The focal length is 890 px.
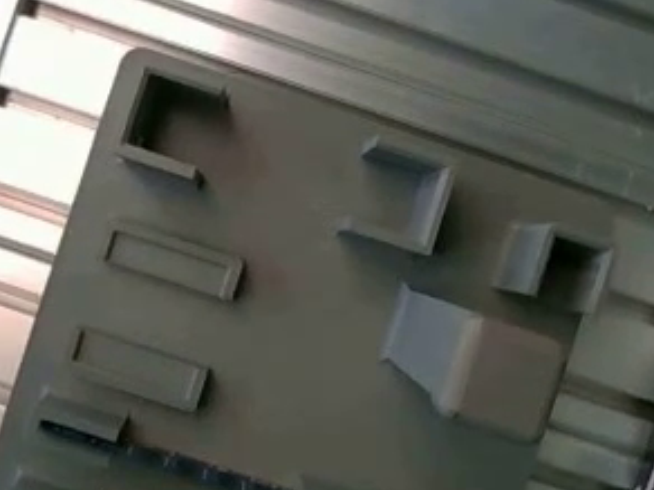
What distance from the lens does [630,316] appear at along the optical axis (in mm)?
391

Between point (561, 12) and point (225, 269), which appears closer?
point (225, 269)

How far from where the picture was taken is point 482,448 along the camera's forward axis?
1.245 feet

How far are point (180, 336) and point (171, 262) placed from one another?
3.2 cm

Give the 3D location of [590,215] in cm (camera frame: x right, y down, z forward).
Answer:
(11.1, -1.2, 38.4)

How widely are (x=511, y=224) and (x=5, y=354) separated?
0.220 metres

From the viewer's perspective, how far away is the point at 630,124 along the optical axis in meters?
0.388

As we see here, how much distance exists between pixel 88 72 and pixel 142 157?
6.7 cm

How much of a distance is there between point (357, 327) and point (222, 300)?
5.7 cm

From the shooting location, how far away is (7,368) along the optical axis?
367 millimetres

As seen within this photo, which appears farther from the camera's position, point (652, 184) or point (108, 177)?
point (652, 184)

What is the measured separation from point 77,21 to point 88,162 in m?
0.062

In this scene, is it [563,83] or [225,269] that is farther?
[563,83]

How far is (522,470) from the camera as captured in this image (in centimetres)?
38.2

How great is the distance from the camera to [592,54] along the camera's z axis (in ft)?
1.264

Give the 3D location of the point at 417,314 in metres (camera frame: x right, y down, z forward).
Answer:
(0.033, 0.025, 0.331)

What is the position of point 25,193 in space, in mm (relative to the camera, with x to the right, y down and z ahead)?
(-127, -22, 367)

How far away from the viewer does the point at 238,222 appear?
36.7 cm

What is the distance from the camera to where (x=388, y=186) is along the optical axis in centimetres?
37.1

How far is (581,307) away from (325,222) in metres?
0.106

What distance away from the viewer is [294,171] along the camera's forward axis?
1.211 feet
